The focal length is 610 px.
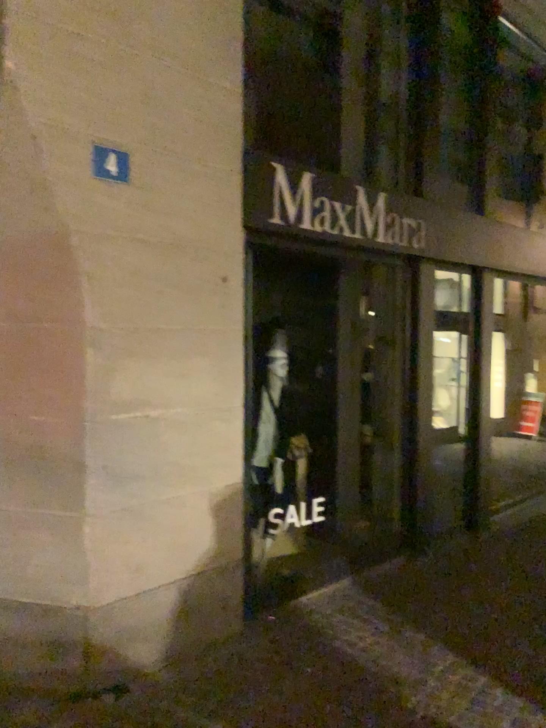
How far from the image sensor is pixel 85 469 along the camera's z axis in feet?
9.40

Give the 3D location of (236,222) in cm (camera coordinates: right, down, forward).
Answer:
(-20, -77, 348)

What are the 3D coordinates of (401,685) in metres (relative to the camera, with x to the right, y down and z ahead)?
(0.65, 1.65, 3.06)

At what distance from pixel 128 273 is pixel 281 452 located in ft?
7.92

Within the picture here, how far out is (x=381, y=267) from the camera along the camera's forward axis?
491cm

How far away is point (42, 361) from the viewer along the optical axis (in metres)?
2.88

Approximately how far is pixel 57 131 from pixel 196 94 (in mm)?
871

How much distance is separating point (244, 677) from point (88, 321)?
6.31 feet

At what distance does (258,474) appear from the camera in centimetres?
457

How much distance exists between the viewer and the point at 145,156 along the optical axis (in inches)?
119

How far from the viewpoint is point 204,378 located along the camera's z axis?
3.36 m

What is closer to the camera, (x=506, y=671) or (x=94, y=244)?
(x=94, y=244)

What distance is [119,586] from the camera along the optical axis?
2998 mm

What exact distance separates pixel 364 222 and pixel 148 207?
187cm

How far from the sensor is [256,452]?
15.6 ft

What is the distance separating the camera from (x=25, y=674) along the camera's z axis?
2932 mm

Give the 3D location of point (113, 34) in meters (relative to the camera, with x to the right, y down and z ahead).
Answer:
(-0.74, -1.52, 2.87)

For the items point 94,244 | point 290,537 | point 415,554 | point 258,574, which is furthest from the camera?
point 415,554

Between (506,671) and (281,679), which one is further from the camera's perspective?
(506,671)

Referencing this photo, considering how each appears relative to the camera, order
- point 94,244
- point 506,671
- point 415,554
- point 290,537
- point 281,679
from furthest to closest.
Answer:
point 415,554 > point 290,537 > point 506,671 > point 281,679 > point 94,244

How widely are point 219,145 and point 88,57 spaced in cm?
83

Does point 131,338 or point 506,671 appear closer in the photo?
point 131,338

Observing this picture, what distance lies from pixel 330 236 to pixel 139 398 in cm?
186
